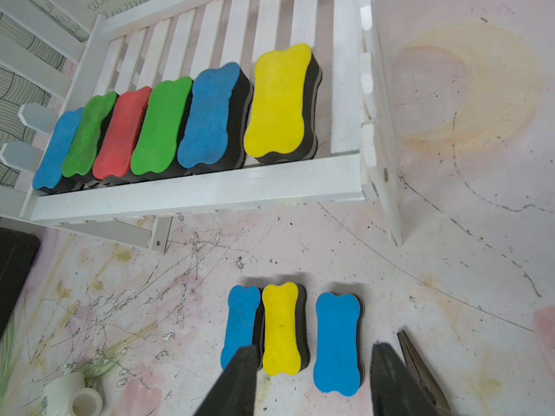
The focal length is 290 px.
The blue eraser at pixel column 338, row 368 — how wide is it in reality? 1.4 inches.
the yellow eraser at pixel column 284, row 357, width 1.4 inches.
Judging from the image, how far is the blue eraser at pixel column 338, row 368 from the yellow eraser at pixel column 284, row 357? 1.9 inches.
